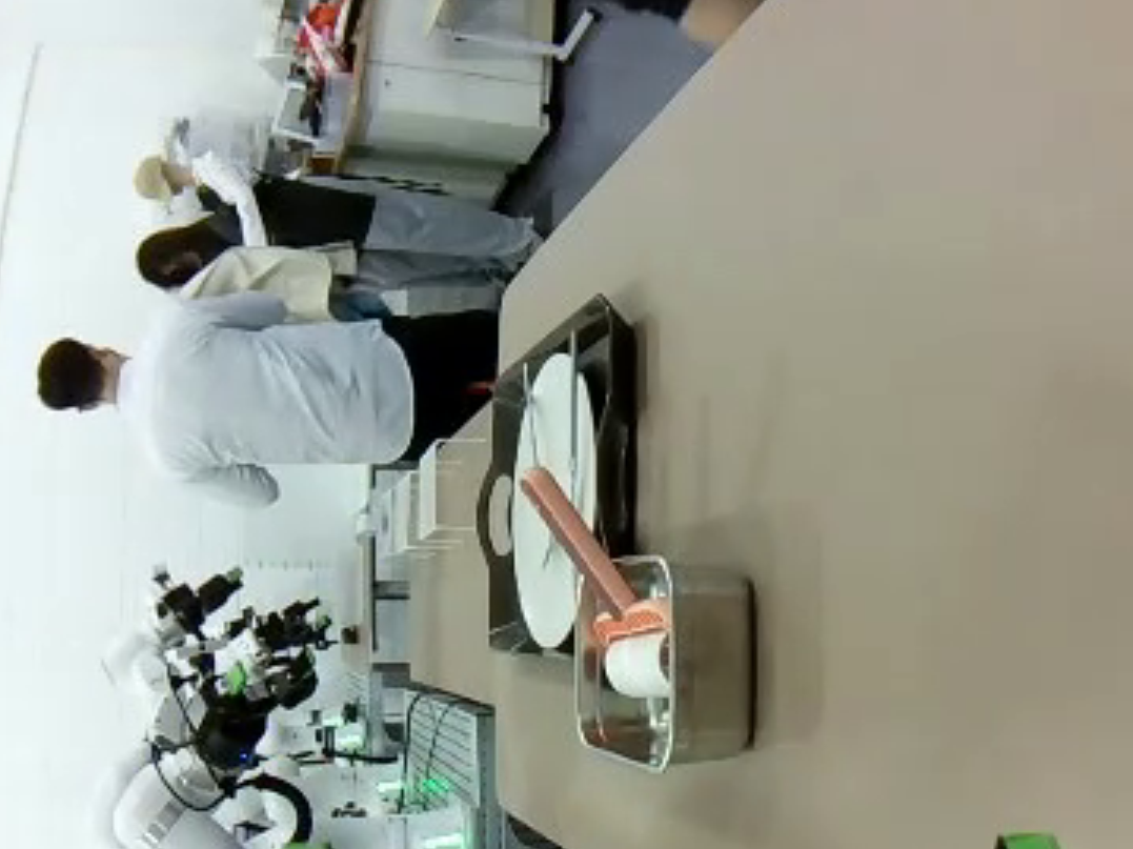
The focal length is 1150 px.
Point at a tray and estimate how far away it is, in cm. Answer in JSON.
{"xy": [594, 332], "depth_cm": 88.3}
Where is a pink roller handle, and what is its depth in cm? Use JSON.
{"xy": [538, 481], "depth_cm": 71.4}
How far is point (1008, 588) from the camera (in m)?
0.453
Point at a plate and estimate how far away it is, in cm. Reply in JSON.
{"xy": [557, 421], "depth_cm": 98.6}
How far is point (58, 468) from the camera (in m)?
4.308
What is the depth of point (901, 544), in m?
0.529
